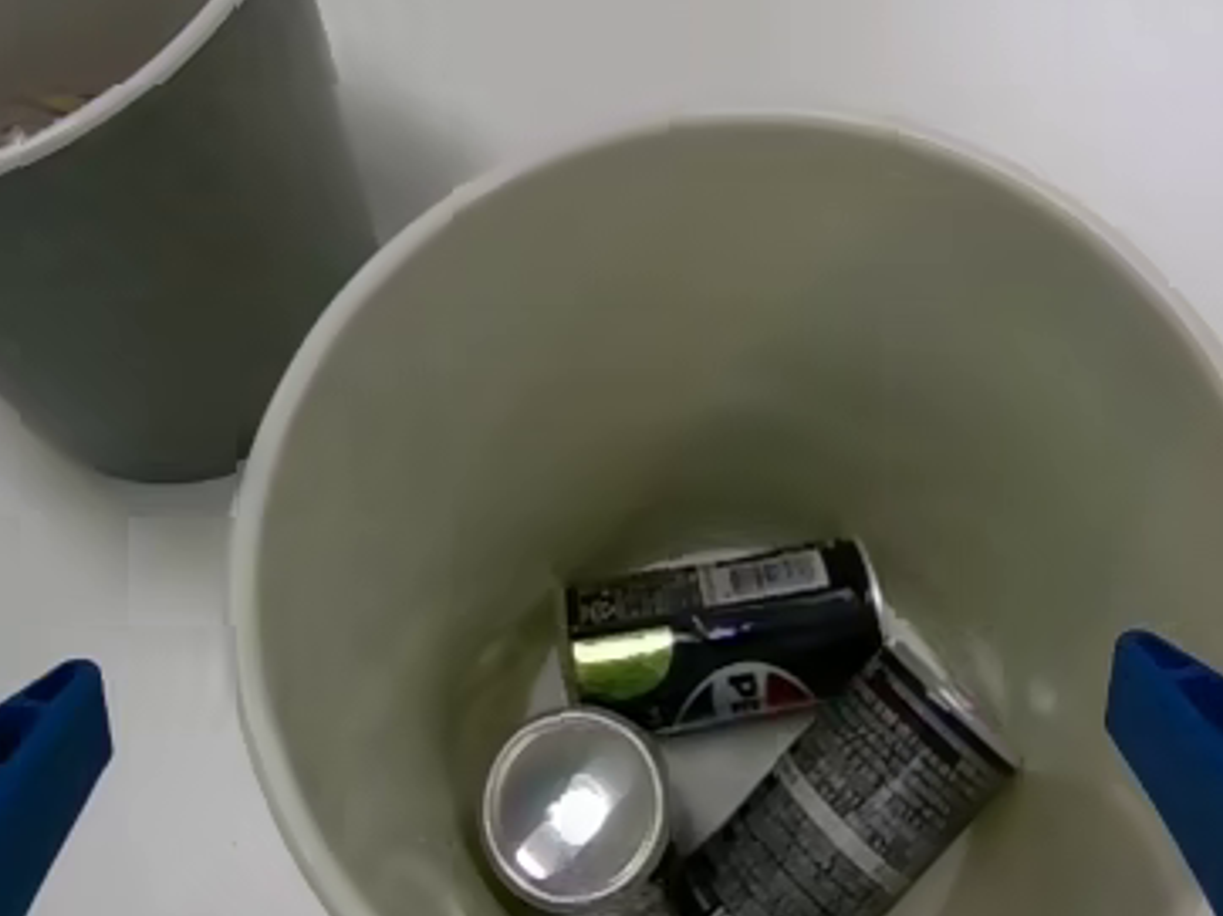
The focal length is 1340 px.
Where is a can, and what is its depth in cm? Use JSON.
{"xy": [900, 768], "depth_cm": 37.2}
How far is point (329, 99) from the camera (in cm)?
44.5
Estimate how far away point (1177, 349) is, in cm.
27.0
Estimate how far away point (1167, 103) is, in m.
0.57
